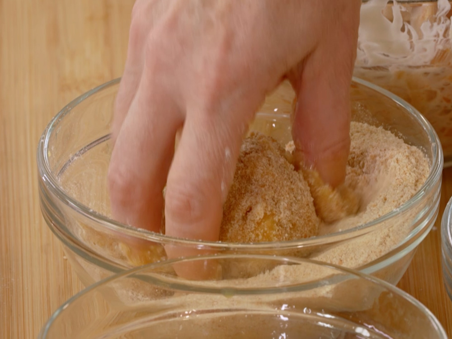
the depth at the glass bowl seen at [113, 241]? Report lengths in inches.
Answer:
12.5 inches
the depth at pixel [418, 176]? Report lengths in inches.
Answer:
14.3 inches
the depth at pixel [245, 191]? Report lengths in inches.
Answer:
13.6 inches
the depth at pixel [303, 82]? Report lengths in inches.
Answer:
13.7 inches
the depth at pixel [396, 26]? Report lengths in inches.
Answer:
16.2 inches
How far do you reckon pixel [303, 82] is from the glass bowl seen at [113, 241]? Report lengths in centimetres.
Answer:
9.2 centimetres
